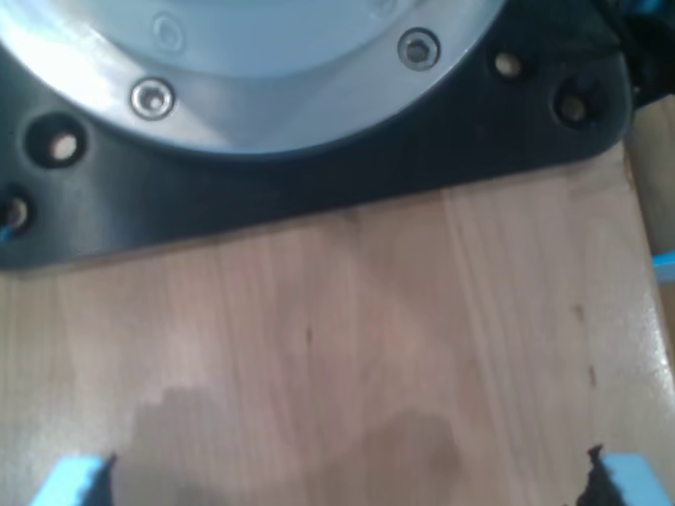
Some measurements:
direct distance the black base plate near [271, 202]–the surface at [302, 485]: 6.1cm
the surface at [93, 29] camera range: 13.8cm
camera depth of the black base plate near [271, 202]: 17.3cm
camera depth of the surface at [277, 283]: 17.7cm
